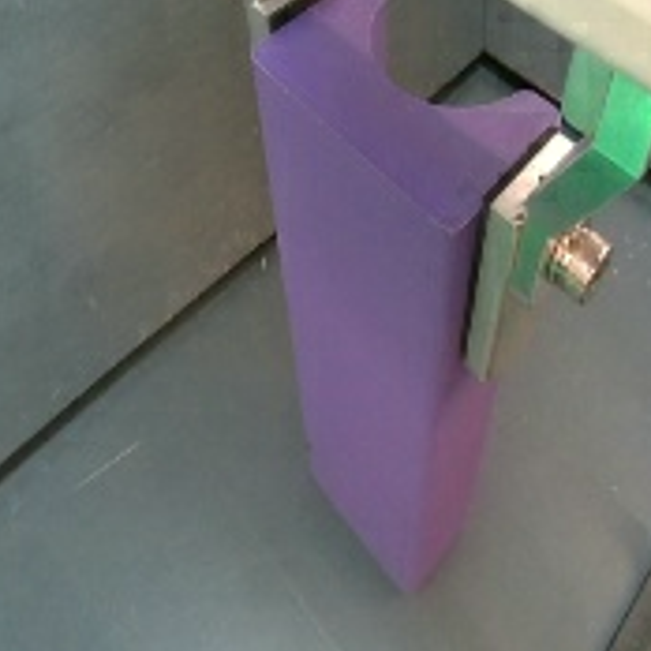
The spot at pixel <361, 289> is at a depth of 13.8 cm.
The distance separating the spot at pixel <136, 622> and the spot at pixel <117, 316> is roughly 10.2 cm.
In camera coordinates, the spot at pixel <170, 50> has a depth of 27.7 cm.
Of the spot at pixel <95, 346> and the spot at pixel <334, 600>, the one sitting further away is the spot at pixel <95, 346>.
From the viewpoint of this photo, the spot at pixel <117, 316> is 27.0 cm away.
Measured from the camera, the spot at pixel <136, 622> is 22.4 cm away.
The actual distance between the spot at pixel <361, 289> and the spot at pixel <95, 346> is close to 17.0 cm.
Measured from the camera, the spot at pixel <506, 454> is 24.4 cm away.
